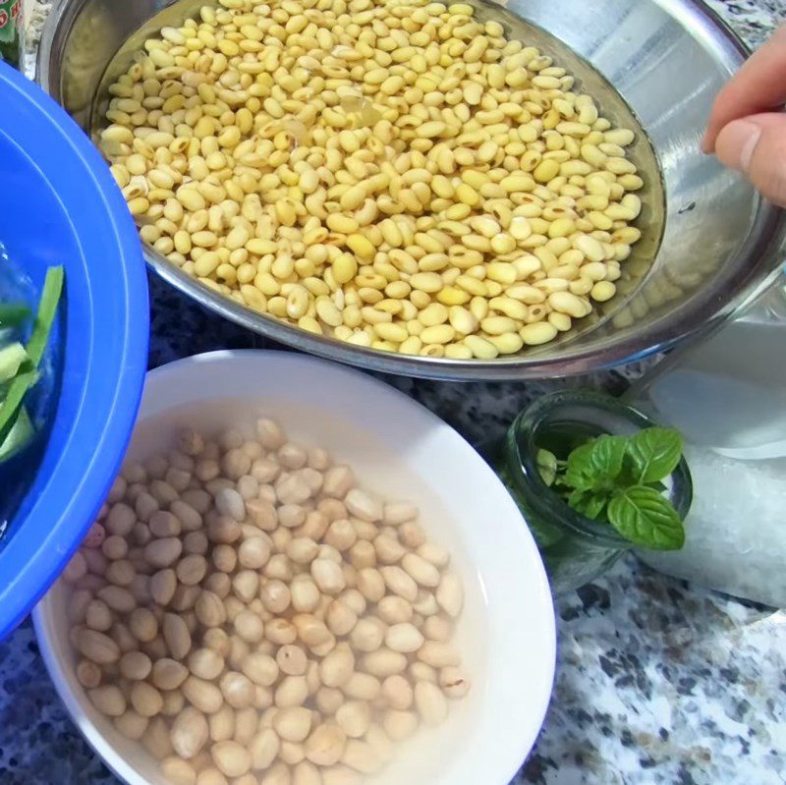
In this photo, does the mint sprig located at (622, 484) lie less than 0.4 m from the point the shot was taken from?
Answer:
No.
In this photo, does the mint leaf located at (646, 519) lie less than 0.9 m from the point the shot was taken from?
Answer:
Yes.
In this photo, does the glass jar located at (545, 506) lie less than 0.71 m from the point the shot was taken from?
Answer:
Yes.
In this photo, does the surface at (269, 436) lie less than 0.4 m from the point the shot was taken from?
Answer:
No.
